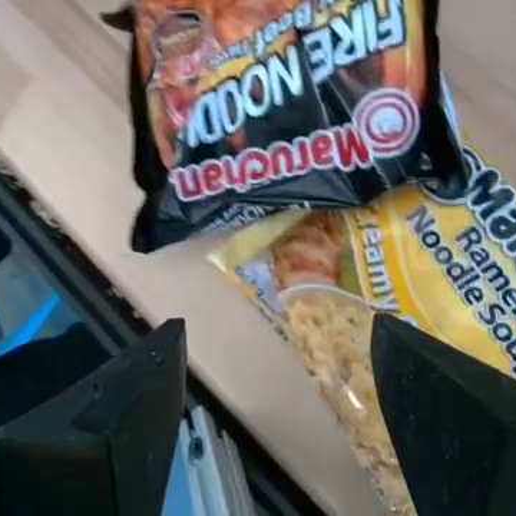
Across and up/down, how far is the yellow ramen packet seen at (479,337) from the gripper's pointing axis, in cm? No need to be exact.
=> right: 7, down: 2
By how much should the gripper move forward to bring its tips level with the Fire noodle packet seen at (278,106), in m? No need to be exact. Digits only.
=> 0.08
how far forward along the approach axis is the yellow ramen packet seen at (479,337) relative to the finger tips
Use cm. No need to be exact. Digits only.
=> 3
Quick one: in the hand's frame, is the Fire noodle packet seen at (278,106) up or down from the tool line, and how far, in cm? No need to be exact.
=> up: 5
